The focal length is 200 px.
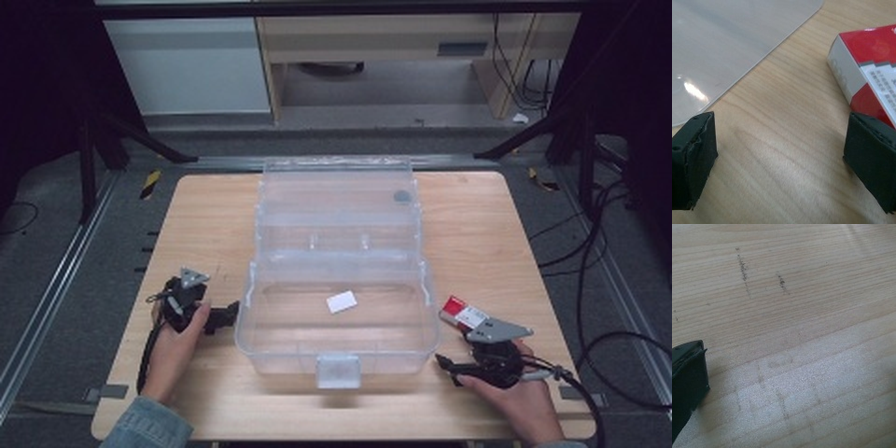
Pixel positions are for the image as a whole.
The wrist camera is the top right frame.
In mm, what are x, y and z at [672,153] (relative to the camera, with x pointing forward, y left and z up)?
(59, 34, -13)

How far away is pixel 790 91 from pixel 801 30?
0.186 feet

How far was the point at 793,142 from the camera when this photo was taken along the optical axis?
109 mm

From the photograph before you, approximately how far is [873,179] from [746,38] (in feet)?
0.389

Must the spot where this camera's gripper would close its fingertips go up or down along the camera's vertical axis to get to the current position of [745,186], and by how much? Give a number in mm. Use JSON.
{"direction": "down", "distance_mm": 28}

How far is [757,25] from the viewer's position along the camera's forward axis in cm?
15.2

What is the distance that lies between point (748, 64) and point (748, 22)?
42 mm

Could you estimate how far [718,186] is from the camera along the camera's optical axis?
0.309 ft

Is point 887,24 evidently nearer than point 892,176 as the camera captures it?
No

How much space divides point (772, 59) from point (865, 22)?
0.081 meters

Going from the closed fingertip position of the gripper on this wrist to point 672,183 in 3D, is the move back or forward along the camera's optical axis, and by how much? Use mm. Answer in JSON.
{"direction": "back", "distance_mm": 51}

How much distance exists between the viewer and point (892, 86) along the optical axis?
103mm

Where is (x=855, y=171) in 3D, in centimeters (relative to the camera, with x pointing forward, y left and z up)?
(9.4, -3.2, -2.6)

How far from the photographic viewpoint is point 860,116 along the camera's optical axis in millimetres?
88

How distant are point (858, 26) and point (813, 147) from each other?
0.345 feet

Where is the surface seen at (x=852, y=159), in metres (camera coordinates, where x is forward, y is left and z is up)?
(0.092, -0.030, -0.021)

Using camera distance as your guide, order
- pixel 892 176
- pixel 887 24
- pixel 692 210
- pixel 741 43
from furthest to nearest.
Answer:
pixel 887 24 → pixel 741 43 → pixel 692 210 → pixel 892 176

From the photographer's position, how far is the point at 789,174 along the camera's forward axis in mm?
100

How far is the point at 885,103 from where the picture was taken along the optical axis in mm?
97

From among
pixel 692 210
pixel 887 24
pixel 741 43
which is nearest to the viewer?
pixel 692 210

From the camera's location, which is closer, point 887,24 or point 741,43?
point 741,43

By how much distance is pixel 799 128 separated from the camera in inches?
4.45

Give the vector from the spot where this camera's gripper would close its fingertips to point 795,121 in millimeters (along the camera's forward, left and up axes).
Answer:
(2, -9, 3)

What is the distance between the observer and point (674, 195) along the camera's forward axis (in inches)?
2.46

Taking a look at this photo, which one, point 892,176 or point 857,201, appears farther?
point 857,201

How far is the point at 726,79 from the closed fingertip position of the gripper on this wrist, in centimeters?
4.6

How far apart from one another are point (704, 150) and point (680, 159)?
1.5 cm
